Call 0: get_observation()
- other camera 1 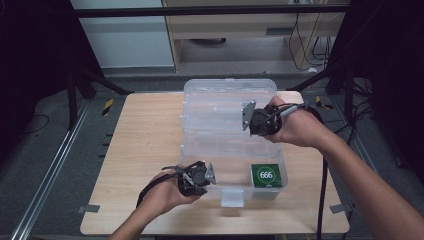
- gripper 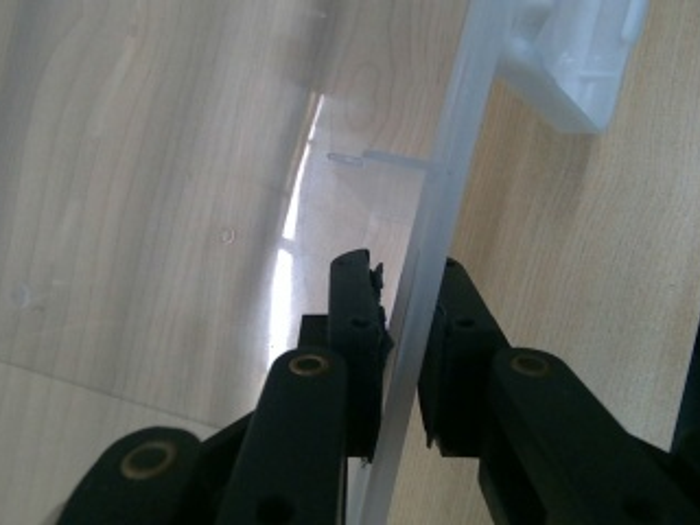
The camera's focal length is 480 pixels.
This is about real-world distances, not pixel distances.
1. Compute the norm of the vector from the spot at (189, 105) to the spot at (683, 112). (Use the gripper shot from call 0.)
0.18m
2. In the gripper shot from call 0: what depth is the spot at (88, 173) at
0.19m
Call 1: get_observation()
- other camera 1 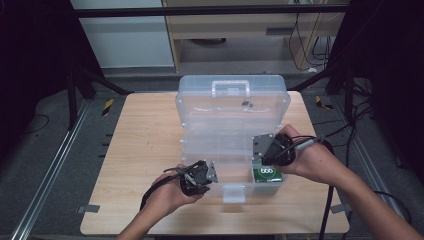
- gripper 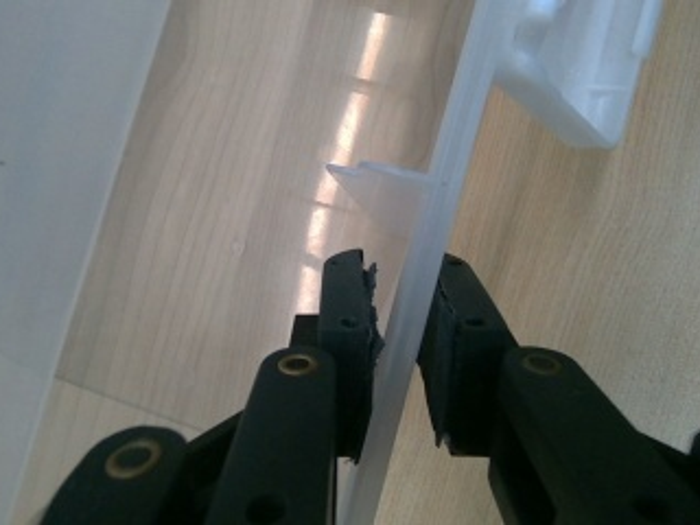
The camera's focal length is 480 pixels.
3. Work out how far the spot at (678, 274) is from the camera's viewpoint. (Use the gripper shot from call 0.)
0.16m
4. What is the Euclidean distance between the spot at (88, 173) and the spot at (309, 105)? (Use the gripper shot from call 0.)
0.09m
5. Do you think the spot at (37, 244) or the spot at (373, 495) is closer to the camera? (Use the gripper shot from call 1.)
The spot at (373, 495)
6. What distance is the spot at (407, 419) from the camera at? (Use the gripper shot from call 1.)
0.17m
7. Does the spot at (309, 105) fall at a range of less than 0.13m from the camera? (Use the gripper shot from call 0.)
No
